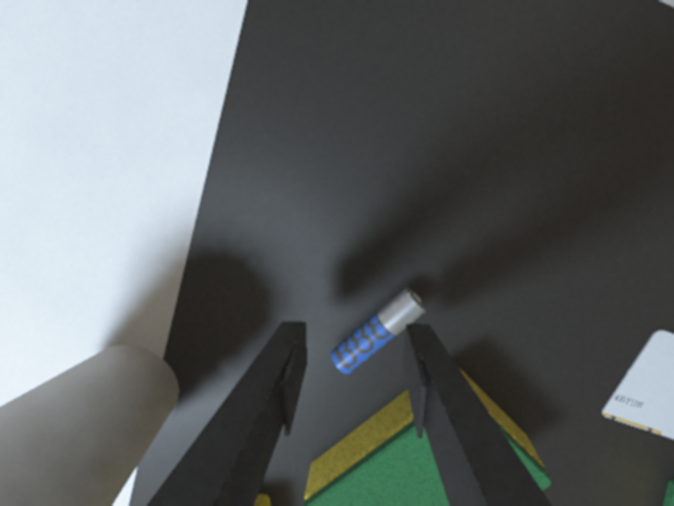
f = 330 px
the cup relative offset (hand frame) (inches): left 4.1; down 0.8; back 1.1
alignment offset from the gripper's centerline to the sponge @ x=398, y=461 (inches): right 0.8; down 2.4
the battery lateral side relative to the gripper: right
the spot at pixel x=0, y=58 lateral displacement relative to the gripper (inches): left 5.9
the battery approach depth from the gripper tips (inches): 0.6
the spot at pixel x=273, y=218 approach depth from the gripper tips (inches): 1.2
lateral correction for the spot at pixel x=273, y=218: left
